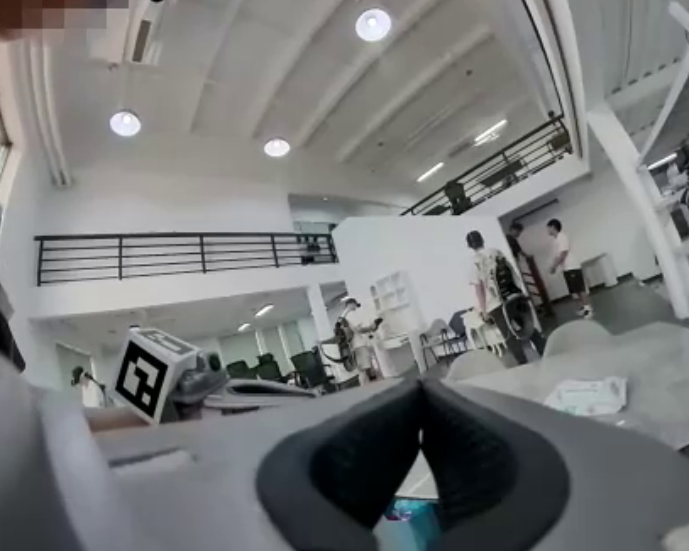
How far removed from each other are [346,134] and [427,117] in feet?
7.935

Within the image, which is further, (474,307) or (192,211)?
(192,211)

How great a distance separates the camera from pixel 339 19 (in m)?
3.655

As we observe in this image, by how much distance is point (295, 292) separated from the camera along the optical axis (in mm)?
6182

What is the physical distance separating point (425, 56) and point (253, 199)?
5.318 m

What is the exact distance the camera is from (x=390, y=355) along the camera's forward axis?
4.790m

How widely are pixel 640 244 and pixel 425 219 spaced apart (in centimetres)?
486.7

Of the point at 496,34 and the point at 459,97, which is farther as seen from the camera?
the point at 459,97

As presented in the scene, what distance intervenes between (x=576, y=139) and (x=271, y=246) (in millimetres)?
6424

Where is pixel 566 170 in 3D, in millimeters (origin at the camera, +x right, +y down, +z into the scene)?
(4173, -2037, 3425)

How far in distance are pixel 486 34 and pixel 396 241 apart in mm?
5249

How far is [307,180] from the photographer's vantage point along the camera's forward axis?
6.964 m

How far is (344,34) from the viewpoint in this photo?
13.130 feet

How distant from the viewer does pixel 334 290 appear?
22.627 ft

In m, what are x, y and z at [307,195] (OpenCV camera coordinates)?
(-1.071, -2.146, 6.959)

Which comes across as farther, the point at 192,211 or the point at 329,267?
the point at 329,267

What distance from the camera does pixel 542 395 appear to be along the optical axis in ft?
1.869

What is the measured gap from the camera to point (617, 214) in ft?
10.913

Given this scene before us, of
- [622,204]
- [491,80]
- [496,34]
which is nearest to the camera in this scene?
[622,204]

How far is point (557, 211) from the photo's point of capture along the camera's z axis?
4346 mm

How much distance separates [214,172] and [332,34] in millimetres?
3970

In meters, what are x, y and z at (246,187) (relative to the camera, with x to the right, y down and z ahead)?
(-2.439, -2.056, 6.084)

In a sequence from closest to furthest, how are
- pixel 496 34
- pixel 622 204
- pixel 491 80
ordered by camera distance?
1. pixel 622 204
2. pixel 496 34
3. pixel 491 80
